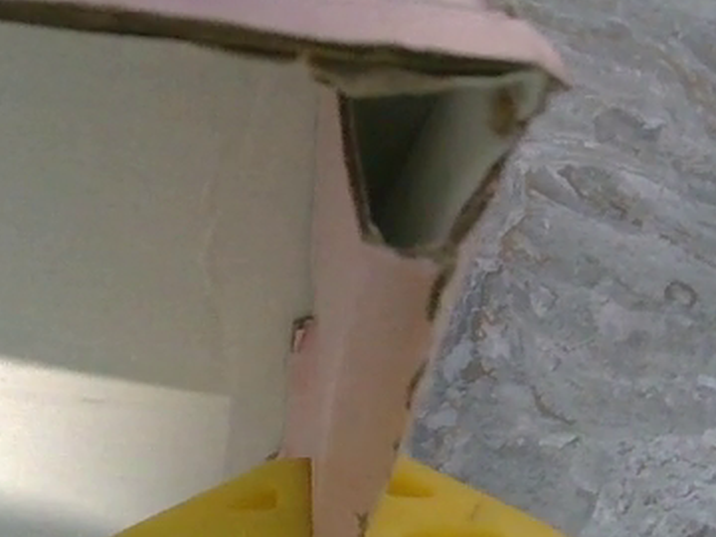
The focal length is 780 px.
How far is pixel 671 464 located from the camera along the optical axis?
295 mm

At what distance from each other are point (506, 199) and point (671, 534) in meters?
0.135

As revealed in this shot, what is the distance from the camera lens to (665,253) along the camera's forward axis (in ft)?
1.083

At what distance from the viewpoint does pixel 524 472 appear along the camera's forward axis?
0.919 ft

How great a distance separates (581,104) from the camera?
350 millimetres

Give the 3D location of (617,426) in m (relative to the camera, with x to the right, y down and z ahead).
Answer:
(0.095, 0.057, 0.295)

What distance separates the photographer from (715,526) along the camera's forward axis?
291 mm

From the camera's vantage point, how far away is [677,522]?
288mm

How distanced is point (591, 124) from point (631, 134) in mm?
19

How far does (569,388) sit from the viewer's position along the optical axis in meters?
0.297

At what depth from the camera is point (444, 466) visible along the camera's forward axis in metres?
0.274

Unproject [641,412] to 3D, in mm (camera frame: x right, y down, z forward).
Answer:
(105, 53, 300)

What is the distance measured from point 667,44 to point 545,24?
6.4 cm

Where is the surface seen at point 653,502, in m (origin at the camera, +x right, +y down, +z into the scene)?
(0.105, 0.082, 0.288)

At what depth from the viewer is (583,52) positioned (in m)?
0.362
